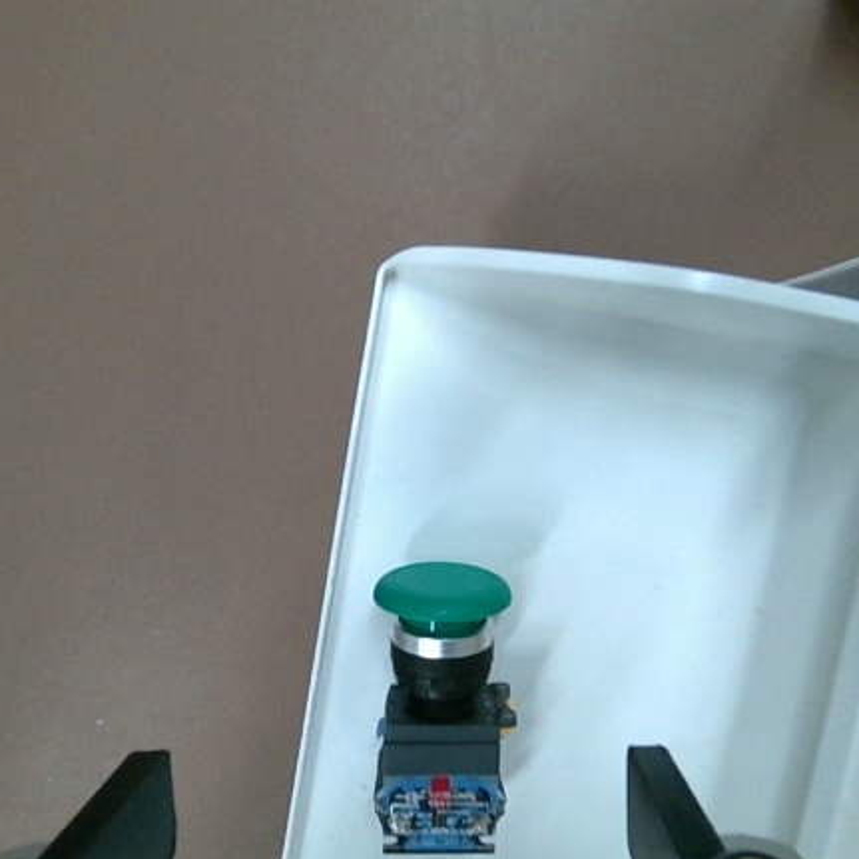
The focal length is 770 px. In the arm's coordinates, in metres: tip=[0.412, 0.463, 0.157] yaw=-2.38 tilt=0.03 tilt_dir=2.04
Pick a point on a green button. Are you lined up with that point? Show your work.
Green button: pixel (443, 598)
Going straight down, the gripper lands at: (412, 665)
Gap right in the picture: about 0.009 m
Gap up in the picture: about 0.020 m
Picture right, in the arm's axes = (cos(yaw), sin(yaw)) = (cos(-2.38), sin(-2.38)) = (-0.724, -0.690)
Picture up, in the arm's axes = (-sin(yaw), cos(yaw)) = (0.690, -0.724)
Move = gap right * picture right + gap up * picture up = 0.009 * (-0.724, -0.690) + 0.020 * (0.690, -0.724) = (0.007, -0.021) m
Goal = tip + move = (0.412, 0.463) + (0.007, -0.021) = (0.419, 0.442) m
Distance to move = sqrt(0.007^2 + (-0.021)^2) = 0.022 m
Lined up (within 0.02 m)? 0.022 >= 0.02, so no
